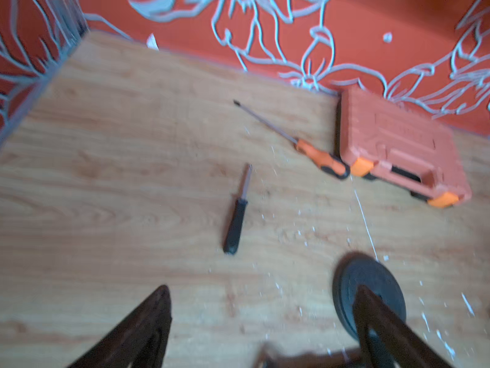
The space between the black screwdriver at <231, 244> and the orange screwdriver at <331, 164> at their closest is 8.8 centimetres.
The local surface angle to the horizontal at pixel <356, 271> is 8 deg.
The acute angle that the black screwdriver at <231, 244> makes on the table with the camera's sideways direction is 78 deg.
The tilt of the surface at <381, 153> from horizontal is 4 deg.
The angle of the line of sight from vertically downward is 28 deg.
